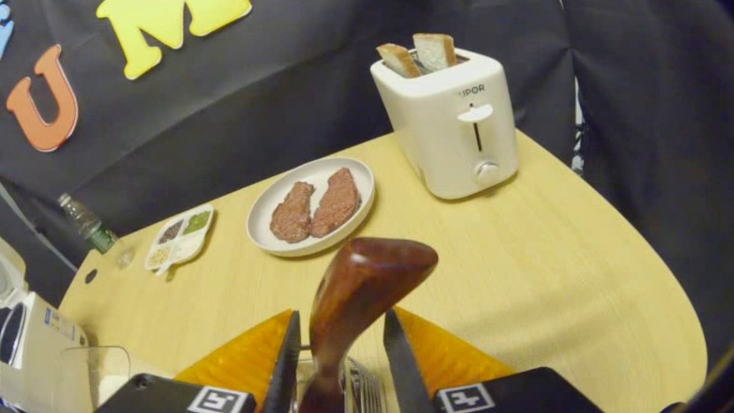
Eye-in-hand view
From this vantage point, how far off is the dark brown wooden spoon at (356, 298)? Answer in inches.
3.6 inches.
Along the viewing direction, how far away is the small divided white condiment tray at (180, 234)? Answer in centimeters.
51.4 centimeters.
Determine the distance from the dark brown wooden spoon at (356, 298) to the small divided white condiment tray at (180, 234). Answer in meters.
0.559 meters.
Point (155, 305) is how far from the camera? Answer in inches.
15.0 inches.
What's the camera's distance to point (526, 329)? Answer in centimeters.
20.7 centimeters.
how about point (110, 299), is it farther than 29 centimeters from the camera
Yes.
